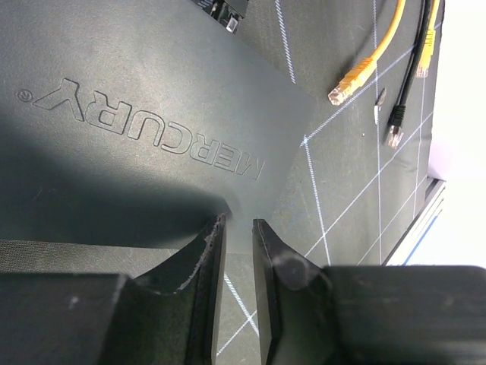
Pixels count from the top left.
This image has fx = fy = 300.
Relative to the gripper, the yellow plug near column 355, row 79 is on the right.
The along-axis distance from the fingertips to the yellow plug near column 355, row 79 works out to 0.109 m.
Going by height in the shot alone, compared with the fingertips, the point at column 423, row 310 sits lower.
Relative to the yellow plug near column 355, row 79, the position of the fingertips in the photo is lower.
